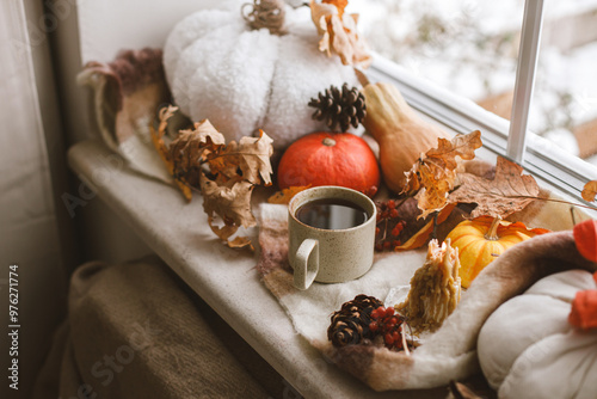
<question>How far would I have to move to get from the spot at (245, 307) to the yellow squash at pixel (397, 132) in a straight line?
1) 15.2 cm 2) 8.0 cm 3) 28.9 cm</question>
<answer>3)</answer>
<question>How far would I have to move to get from the orange pumpkin at pixel (330, 163) to the speckled ceramic mug at pixel (330, 241) in a straight line?
1) 13.8 cm 2) 6.5 cm 3) 3.0 cm</question>
<answer>1)</answer>
<question>How far would I have to move to get from the spot at (325, 122) to the pine cone at pixel (339, 108) in a straight line?
1) 16.2 cm 2) 2.4 cm 3) 8.6 cm 4) 4.5 cm</question>
<answer>4)</answer>
<question>How far would I have to move to get from the spot at (38, 152) to the spot at (32, 185) in a straight line?
1) 5.3 cm 2) 10.2 cm</question>
<answer>1)</answer>
<question>The pine cone at pixel (339, 108) — depth?
1) 49.3 cm 2) 105.7 cm</question>
<answer>2)</answer>
<question>Between the spot at (38, 152) and the speckled ceramic mug at pixel (330, 241), which is nearer the lens?
1) the spot at (38, 152) 2) the speckled ceramic mug at pixel (330, 241)</question>
<answer>2)</answer>
<question>Which has the larger depth value, the spot at (32, 185) or the yellow squash at pixel (397, 132)?
1) the spot at (32, 185) 2) the yellow squash at pixel (397, 132)</question>
<answer>1)</answer>
<question>What depth does the camera see the orange pumpkin at pixel (330, 163) at?
1) 104.3 cm 2) 57.4 cm</question>
<answer>1)</answer>
